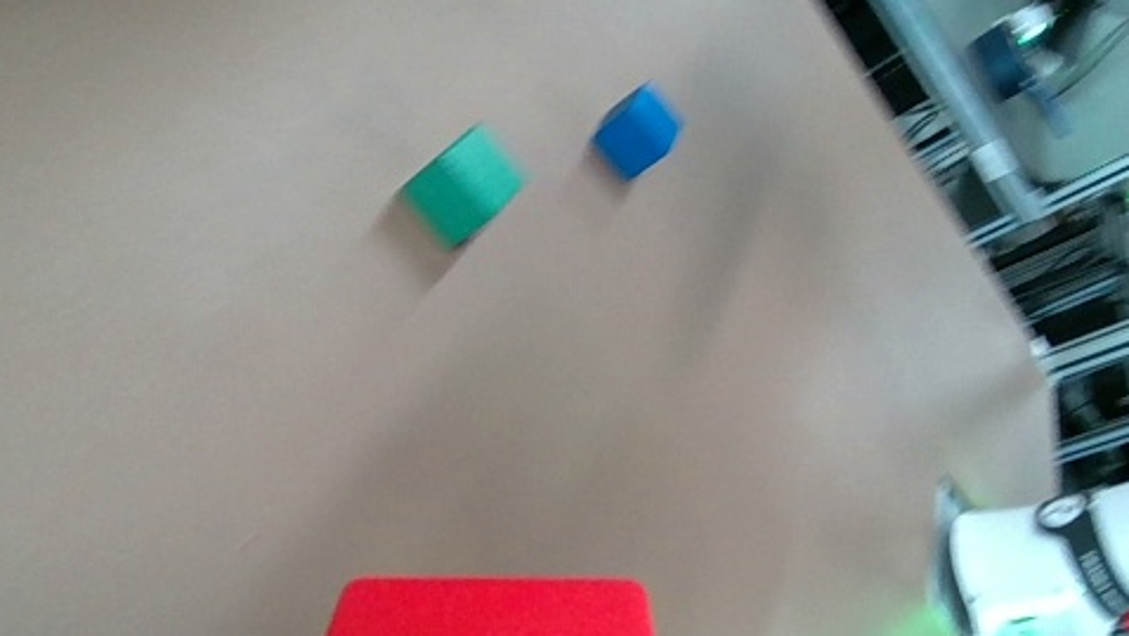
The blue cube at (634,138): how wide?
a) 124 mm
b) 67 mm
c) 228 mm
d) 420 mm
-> b
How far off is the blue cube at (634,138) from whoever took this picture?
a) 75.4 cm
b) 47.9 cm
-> a
